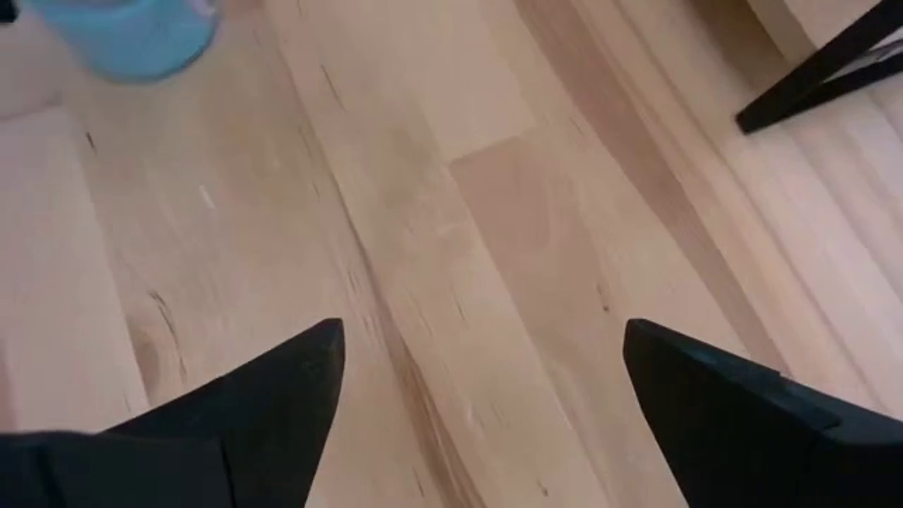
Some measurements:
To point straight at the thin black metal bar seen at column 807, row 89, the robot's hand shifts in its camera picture up.
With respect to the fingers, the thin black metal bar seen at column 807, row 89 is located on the right.
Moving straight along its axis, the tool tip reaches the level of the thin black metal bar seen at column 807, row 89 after 10.2 cm.
